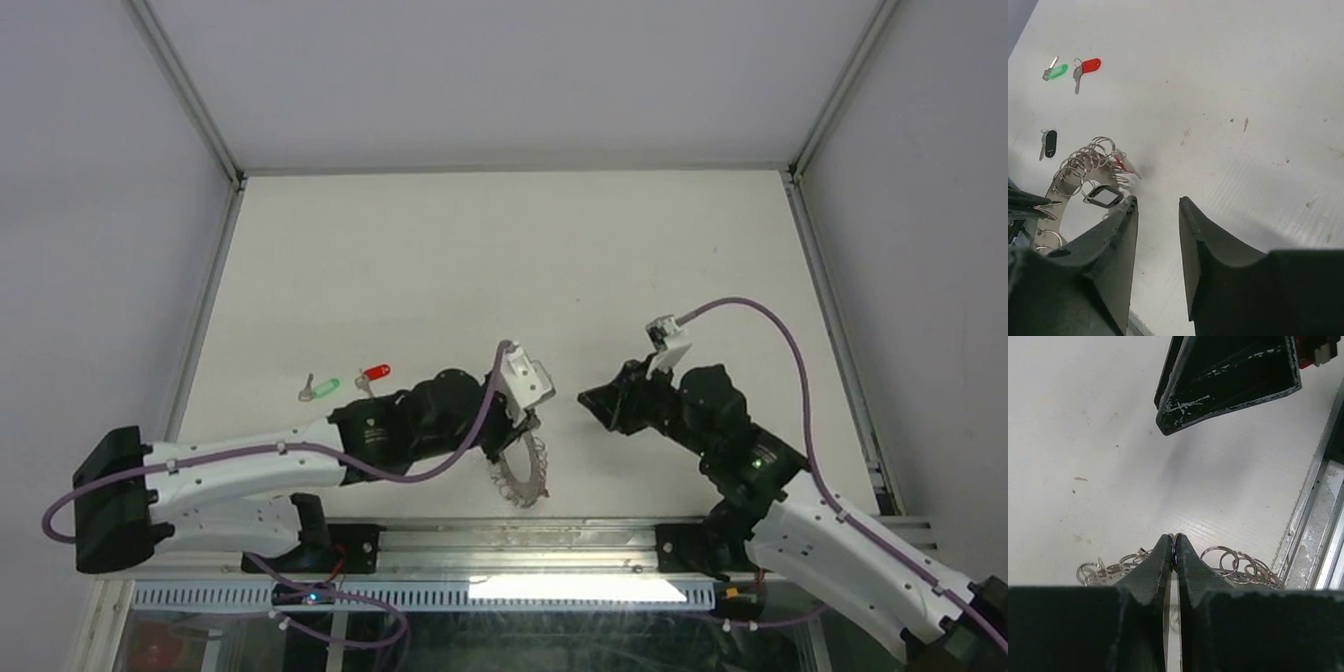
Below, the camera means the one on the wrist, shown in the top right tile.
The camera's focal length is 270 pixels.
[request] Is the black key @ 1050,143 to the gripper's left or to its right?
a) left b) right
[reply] a
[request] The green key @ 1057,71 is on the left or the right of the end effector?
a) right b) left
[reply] b
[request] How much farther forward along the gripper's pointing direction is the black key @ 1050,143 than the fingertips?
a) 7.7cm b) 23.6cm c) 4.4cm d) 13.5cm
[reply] b
